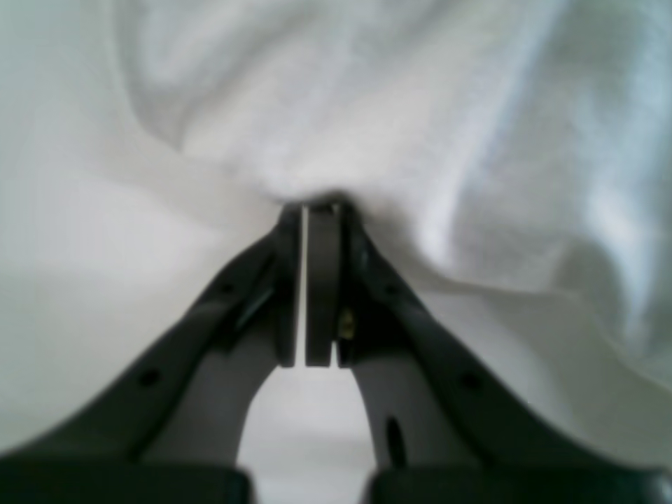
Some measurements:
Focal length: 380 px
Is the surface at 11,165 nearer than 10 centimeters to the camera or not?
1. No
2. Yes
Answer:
1. No
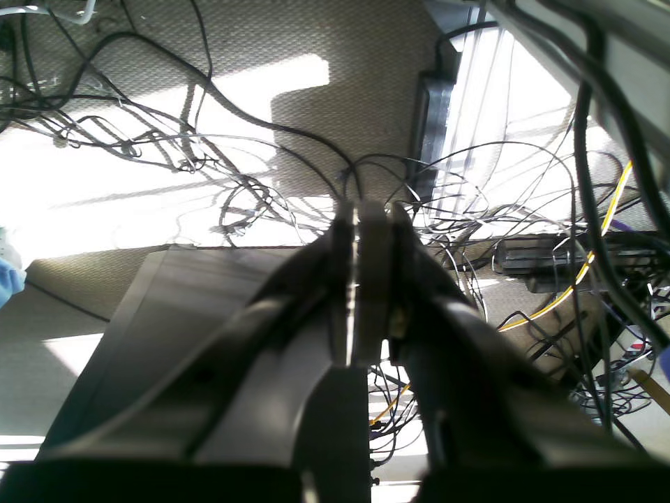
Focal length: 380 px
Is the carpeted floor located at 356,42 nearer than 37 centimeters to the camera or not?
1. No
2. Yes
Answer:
1. No
